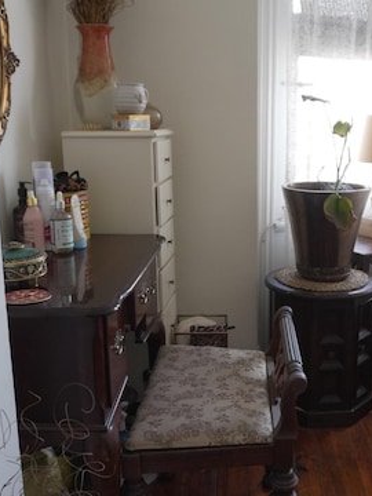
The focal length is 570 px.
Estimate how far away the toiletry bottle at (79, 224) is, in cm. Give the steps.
Edge pixels: (75, 193), (81, 249)
True span ~ 16.4 cm
Span in pixels = sqrt((81 - 75)**2 + (249 - 193)**2) = 56 px
Depth = focal length * true span / span in pixels = 570 * 16.4 / 56 = 166.9 cm
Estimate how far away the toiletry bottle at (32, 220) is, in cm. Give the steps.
Edge pixels: (31, 190), (34, 248)
True span ~ 15.4 cm
Span in pixels = sqrt((34 - 31)**2 + (248 - 190)**2) = 58 px
Depth = focal length * true span / span in pixels = 570 * 15.4 / 58 = 151.3 cm
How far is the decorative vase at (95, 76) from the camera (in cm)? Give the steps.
Edge pixels: (95, 23), (95, 128)
True span ~ 35.9 cm
Span in pixels = 128 - 23 = 105 px
Depth = focal length * true span / span in pixels = 570 * 35.9 / 105 = 194.9 cm
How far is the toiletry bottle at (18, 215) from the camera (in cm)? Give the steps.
Edge pixels: (22, 181), (17, 241)
True span ~ 17.1 cm
Span in pixels = sqrt((22 - 17)**2 + (241 - 181)**2) = 60 px
Depth = focal length * true span / span in pixels = 570 * 17.1 / 60 = 162.4 cm
